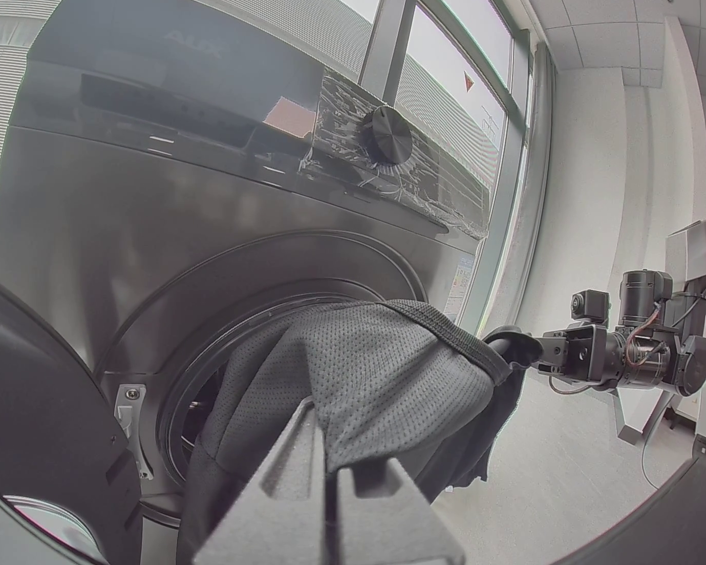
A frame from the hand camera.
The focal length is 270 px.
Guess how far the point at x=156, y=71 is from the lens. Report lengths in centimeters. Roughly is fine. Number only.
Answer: 10
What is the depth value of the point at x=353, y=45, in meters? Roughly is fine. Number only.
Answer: 0.85
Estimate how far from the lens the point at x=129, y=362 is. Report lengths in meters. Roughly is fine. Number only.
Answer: 0.16
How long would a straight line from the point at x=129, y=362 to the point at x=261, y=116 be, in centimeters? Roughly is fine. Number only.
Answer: 21
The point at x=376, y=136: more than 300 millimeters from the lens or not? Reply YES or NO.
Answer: NO
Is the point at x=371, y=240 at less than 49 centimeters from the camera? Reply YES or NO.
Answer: YES
